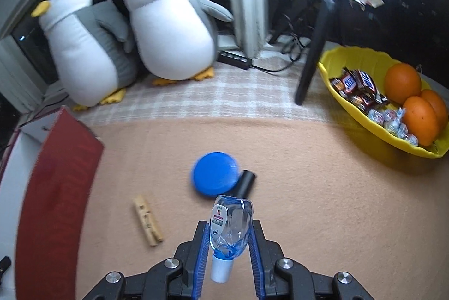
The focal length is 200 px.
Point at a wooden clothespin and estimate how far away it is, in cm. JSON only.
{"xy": [147, 225], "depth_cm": 19.0}
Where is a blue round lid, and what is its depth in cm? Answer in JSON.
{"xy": [216, 174], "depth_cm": 20.1}
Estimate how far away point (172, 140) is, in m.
0.243
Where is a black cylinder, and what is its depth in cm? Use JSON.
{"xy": [245, 182], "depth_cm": 19.3}
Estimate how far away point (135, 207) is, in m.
0.211
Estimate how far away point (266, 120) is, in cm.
23.8
